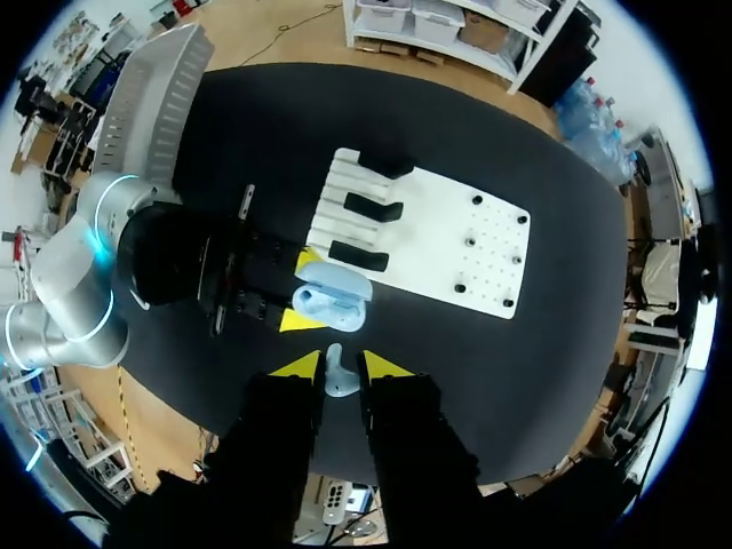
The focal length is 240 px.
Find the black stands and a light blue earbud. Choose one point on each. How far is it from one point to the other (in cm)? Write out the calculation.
Black stands: at (373, 207), depth ≈ 27.1 cm
Light blue earbud: at (336, 373), depth ≈ 10.1 cm
Offset across the image ≈ 12.0 cm
Depth offset = 27.1 − 10.1 = 17.0 cm
Total distance = √(offset across the image² + depth offset²) = √(12.0² + 17.0²) = 20.8 cm
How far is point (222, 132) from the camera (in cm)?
31.4
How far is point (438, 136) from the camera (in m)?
0.301
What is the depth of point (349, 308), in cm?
15.6
